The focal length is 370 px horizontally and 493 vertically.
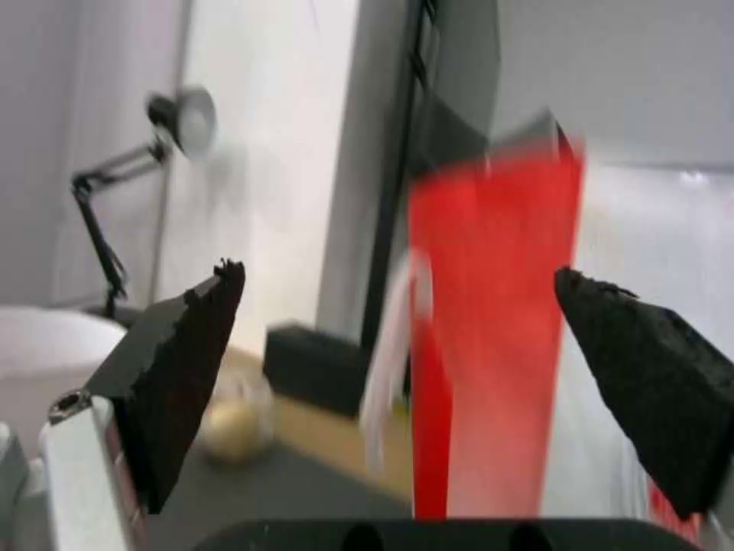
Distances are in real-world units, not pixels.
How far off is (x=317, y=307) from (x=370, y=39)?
0.508 m

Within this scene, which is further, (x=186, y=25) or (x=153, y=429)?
(x=186, y=25)

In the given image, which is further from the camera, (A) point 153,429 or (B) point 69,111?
(B) point 69,111

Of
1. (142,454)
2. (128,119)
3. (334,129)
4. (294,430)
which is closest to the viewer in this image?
(142,454)

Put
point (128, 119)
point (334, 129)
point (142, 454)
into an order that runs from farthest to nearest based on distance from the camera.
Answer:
point (128, 119) > point (334, 129) > point (142, 454)

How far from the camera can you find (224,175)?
39.92 inches

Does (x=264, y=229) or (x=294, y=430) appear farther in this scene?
(x=264, y=229)

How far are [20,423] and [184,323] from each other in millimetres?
407

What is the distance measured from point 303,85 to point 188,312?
907 millimetres

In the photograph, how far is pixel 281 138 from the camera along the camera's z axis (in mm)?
940

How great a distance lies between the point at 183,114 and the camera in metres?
0.800

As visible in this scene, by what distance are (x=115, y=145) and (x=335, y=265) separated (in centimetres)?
76.3

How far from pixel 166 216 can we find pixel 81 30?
0.564 metres

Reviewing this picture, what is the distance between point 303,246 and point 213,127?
302 mm

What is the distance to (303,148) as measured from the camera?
913mm

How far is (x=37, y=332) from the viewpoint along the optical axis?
0.502 metres

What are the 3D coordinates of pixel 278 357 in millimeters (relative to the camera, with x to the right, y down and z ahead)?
(-173, 115, 716)

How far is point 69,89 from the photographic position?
1175 mm

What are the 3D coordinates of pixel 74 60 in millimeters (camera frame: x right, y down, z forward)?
(-941, -521, 1179)

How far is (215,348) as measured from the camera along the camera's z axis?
4.05 inches

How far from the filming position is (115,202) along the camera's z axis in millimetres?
1110

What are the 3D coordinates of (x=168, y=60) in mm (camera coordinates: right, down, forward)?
(-577, -467, 1064)

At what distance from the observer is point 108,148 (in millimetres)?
1135
